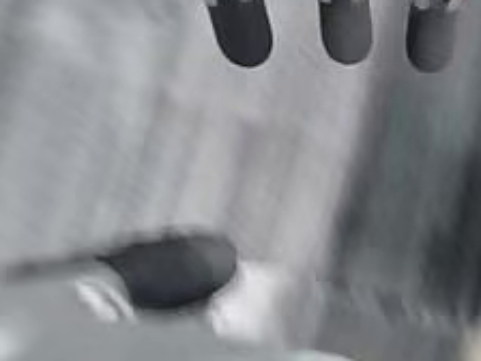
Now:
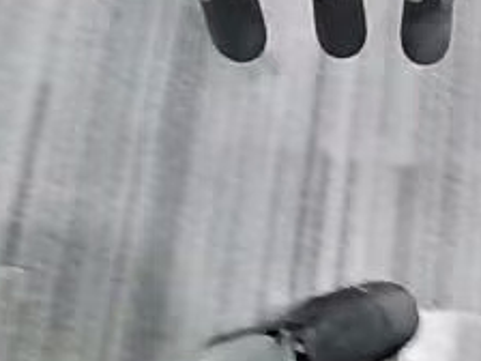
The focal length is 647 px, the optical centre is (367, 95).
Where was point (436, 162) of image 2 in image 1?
[283, 126]
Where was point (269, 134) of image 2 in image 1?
[118, 69]
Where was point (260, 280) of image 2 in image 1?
[84, 213]
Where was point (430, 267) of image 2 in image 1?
[259, 222]
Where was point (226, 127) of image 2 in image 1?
[73, 54]
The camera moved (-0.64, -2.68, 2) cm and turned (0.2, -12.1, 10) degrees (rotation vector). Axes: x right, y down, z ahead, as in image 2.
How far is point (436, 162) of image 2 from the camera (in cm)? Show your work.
Same point in image 1: (283, 126)
Lens distortion: small
With the camera's turn undone = (283, 126) rotated by (-0.2, 12.1, -10) degrees = (426, 130)
Parallax in y = 130 - 162 = -32 px
Pixels from centre = 130 - 95 = 35 px
Depth = (focal length * move down - pixels from centre * move ahead) / parallax = (647 * (-2.68) - 35 * 2) / (-32) = (-1733.96 - 70) / (-32) = -1803.96 / (-32) = 56.4 cm
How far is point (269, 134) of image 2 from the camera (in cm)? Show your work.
Same point in image 1: (118, 69)
Lens distortion: small
With the camera's turn undone = (118, 69) rotated by (-0.2, 12.1, -10) degrees = (264, 102)
Parallax in y = 102 - 134 = -32 px
Pixels from centre = 102 - 95 = 7 px
Depth = (focal length * move down - pixels from centre * move ahead) / parallax = (647 * (-2.68) - 7 * 2) / (-32) = (-1733.96 - 14) / (-32) = -1747.96 / (-32) = 54.6 cm
